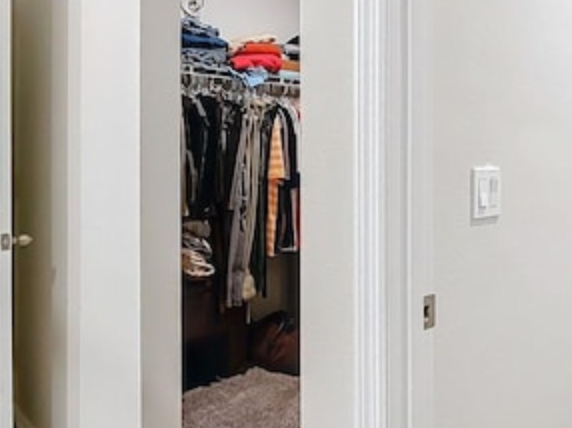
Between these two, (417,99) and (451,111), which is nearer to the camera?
(417,99)

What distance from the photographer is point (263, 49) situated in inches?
117

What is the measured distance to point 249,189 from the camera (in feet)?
9.15

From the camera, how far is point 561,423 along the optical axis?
1469mm

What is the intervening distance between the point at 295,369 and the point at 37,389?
1278mm

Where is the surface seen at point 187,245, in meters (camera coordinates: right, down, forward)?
(-0.47, 0.14, 2.79)

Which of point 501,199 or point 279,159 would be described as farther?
point 279,159

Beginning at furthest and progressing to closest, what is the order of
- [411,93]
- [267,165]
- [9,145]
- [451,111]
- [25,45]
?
[267,165], [25,45], [9,145], [451,111], [411,93]

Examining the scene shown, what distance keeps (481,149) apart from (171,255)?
906 millimetres

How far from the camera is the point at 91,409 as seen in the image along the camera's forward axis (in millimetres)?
1894

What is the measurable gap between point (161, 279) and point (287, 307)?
1.91 metres

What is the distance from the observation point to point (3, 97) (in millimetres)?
1861

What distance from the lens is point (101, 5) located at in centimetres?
170

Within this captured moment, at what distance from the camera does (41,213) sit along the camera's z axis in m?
2.26

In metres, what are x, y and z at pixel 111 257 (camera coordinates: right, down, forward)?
(-0.51, 0.12, 1.72)

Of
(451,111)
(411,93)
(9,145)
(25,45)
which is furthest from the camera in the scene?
(25,45)

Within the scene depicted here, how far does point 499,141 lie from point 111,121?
110 cm

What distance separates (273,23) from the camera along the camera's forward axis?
3.59m

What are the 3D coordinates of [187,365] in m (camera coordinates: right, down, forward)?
(-0.47, 0.73, 2.90)

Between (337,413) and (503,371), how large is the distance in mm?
469

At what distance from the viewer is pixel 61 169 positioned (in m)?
2.04

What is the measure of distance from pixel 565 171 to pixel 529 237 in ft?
0.85

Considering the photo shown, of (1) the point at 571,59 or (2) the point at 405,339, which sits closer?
(2) the point at 405,339
